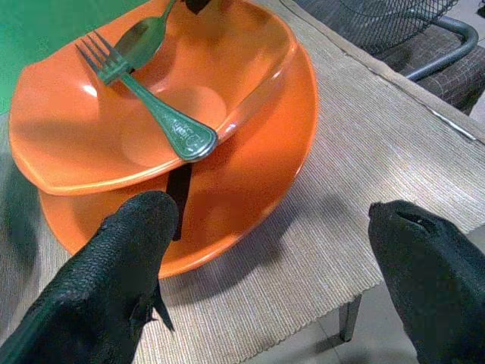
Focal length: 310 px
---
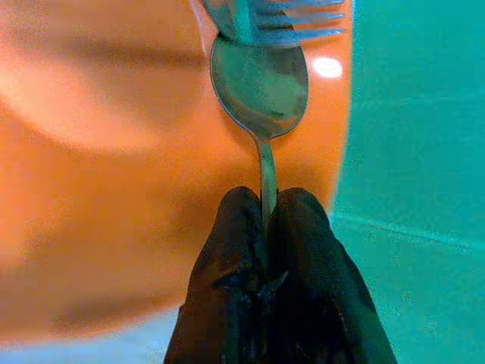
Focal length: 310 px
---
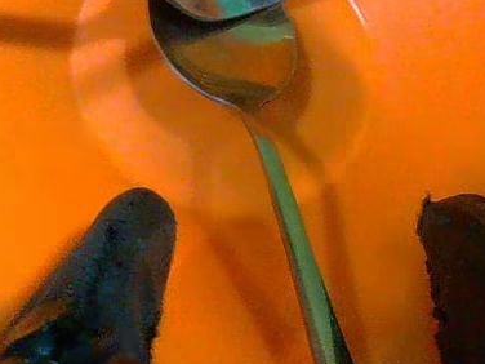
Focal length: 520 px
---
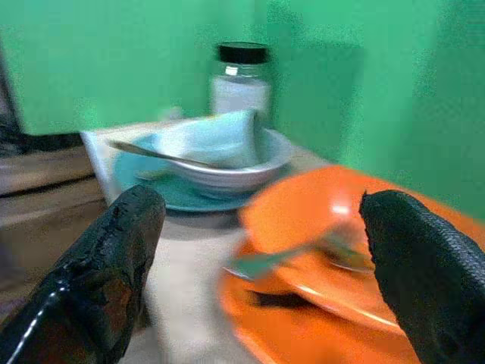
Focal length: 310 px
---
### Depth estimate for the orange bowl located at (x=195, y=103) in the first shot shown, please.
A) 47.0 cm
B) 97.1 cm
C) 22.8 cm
C)

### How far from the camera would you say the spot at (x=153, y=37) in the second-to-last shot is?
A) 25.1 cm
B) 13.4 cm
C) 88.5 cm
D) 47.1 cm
B)

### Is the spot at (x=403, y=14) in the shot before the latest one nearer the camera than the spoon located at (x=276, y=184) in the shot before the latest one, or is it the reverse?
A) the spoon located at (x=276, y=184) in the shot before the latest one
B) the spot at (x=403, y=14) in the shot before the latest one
A)

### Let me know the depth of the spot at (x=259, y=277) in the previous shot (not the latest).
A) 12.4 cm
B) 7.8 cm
A)

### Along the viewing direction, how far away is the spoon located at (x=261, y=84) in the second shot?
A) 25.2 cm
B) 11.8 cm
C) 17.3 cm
B)

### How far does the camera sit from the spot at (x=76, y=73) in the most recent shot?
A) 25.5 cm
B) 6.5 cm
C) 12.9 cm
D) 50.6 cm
D)

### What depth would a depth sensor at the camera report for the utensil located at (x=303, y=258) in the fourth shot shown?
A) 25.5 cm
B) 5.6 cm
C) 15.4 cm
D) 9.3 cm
A)

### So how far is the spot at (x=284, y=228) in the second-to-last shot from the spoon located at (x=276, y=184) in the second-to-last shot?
1.2 cm

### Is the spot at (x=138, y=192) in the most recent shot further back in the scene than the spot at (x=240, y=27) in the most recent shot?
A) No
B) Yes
A)

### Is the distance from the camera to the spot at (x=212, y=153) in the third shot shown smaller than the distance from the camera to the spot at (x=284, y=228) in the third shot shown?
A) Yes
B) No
B)

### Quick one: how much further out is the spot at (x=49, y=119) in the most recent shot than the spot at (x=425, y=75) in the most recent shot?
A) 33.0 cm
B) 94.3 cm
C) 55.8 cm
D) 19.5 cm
D)

